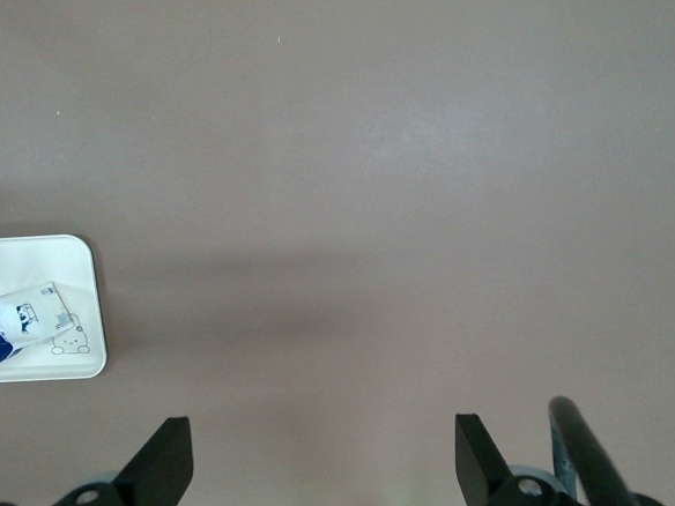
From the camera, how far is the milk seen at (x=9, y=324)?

57.9 centimetres

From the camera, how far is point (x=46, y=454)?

71.9 centimetres

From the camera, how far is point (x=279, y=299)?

66.0 centimetres

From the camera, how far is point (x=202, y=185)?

64.1 centimetres

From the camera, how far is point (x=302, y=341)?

66.7 centimetres

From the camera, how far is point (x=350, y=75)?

60.8 centimetres

